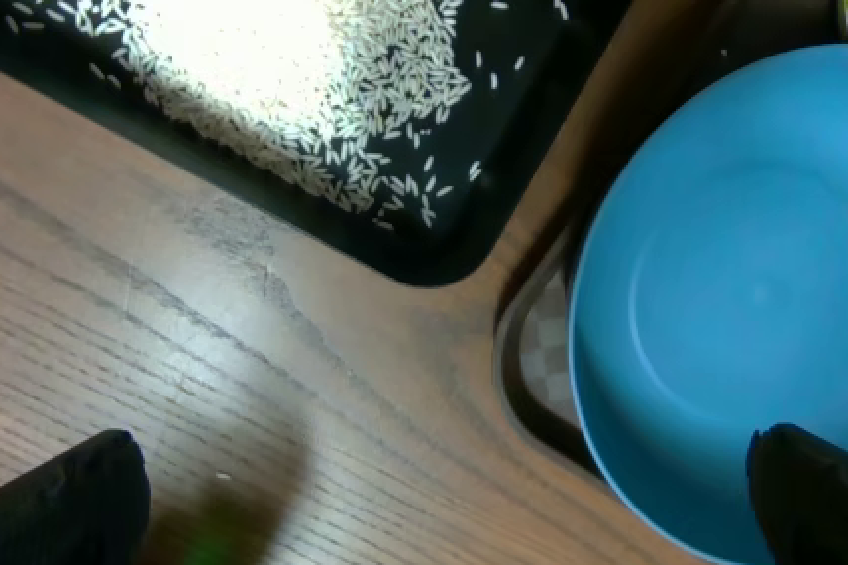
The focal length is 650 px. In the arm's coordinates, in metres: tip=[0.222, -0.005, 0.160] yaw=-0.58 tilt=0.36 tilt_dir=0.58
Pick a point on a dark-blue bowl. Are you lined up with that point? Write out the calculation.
Dark-blue bowl: at (823, 276)
Spot straight below the gripper: (380, 274)
Gap right in the image ≈ 0.197 m
Gap up in the image ≈ -0.007 m
Image right, in the arm's axes = (cos(yaw), sin(yaw)) = (cos(-0.58), sin(-0.58)) = (0.836, -0.548)
Image up, in the arm's axes = (-sin(yaw), cos(yaw)) = (0.548, 0.836)
Move = gap right × image right + gap up × image up = 0.197 × (0.836, -0.548) + (-0.007) × (0.548, 0.836) = (0.161, -0.114) m
Goal = tip + move = (0.222, -0.005) + (0.161, -0.114) = (0.383, -0.119) m
Distance to move = √(0.161² + (-0.114)²) = 0.197 m
Lined up (within 0.02 m)? 0.197 ≥ 0.02, so no
